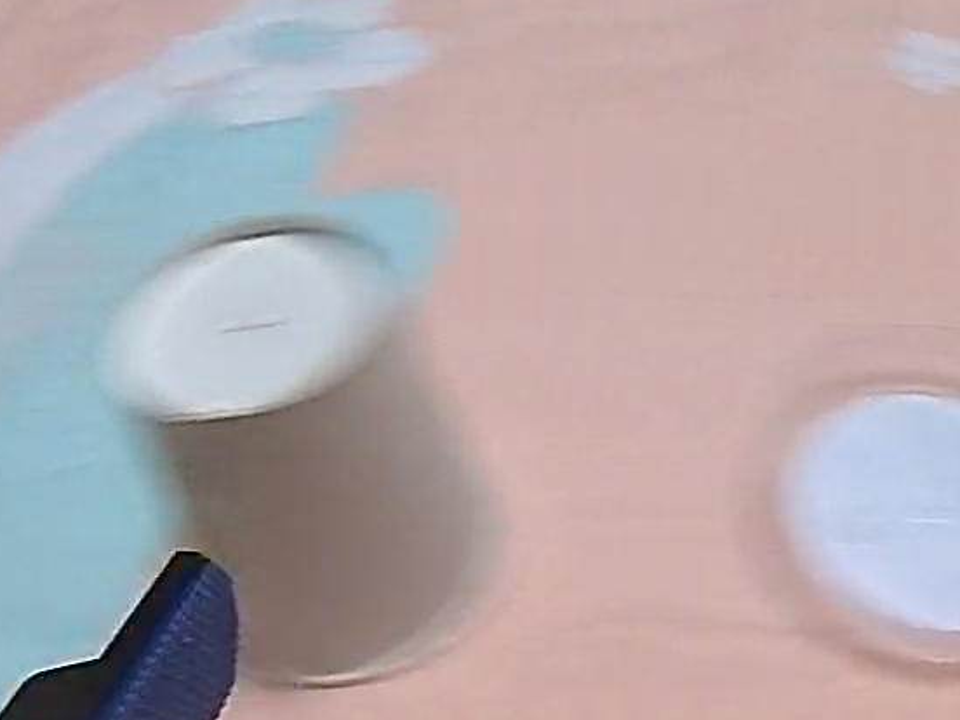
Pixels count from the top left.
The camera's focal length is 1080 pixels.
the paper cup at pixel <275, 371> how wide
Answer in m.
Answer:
It measures about 0.051 meters.
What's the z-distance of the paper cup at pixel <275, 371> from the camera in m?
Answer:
0.177 meters from the camera.
